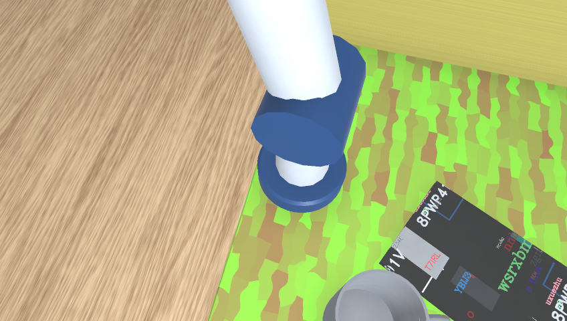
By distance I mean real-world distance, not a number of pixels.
Operator: Pixel <333, 150> from pixel <421, 245>, distance?
Robot: Estimated: 0.221 metres.
Operator: How far away from the viewer does pixel <333, 150> sit?
Robot: Estimated at 0.361 metres.
Operator: In terms of distance to the camera, which is greater: pixel <239, 212> or pixel <345, 237>?
Robot: Probably pixel <239, 212>.
Operator: What's the range from the camera to pixel <406, 264>?
Robot: Maybe 0.483 metres.
Operator: What depth does the camera see pixel <271, 182> at?
Robot: Around 0.502 metres.
Operator: From the camera, how far is pixel <540, 316>?
Robot: 0.458 metres, roughly.
Operator: Now find how far pixel <406, 264> is from pixel <540, 316>.
Robot: That's roughly 0.163 metres.
Operator: Estimate the real-world distance between pixel <271, 182> and pixel <345, 237>.
Robot: roughly 0.121 metres
